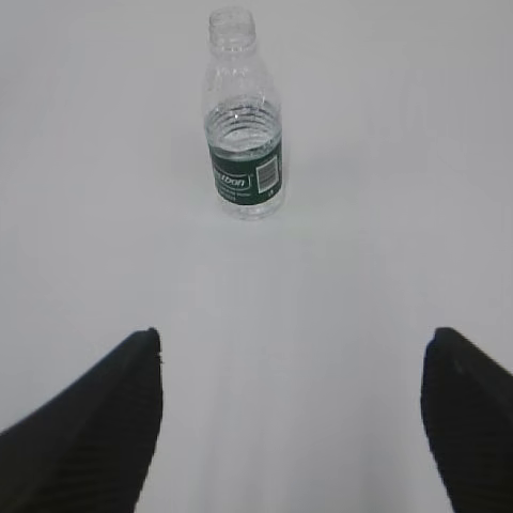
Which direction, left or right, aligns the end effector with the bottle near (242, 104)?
Left.
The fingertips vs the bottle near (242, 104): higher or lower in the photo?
Lower.
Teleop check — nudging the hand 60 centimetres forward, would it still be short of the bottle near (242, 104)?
No.
